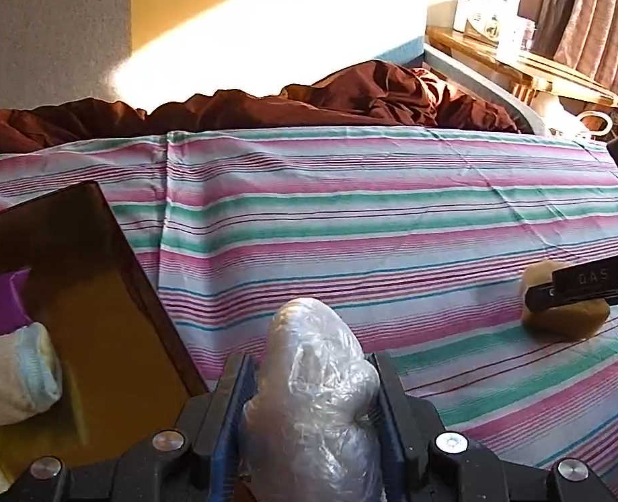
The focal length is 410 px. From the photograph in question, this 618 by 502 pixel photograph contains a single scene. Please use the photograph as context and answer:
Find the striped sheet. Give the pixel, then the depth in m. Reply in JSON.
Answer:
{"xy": [377, 214], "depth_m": 0.369}

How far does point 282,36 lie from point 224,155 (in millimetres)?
622

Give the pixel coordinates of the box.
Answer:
(147, 322)

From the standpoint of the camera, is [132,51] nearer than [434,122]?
No

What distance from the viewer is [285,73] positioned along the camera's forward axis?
937 millimetres

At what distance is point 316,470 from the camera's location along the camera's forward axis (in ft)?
0.28

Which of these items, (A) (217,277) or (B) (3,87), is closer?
(A) (217,277)

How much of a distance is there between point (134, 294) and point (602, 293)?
0.30 metres

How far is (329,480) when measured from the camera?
85mm

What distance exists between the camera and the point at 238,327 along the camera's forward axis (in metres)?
0.26

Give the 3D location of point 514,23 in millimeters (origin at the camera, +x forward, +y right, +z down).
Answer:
(1093, 678, -751)

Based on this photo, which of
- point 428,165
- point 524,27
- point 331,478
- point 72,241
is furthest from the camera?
point 524,27

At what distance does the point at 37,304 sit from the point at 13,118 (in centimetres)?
38.4

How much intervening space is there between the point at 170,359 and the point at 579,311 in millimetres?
287

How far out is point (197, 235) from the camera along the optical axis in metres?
0.33

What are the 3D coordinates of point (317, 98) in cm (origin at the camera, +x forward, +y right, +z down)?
(63.6, 1.3, -24.6)

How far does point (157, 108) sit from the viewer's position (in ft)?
1.59

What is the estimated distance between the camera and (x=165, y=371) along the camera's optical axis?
22.5cm

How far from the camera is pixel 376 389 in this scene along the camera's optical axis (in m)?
0.10
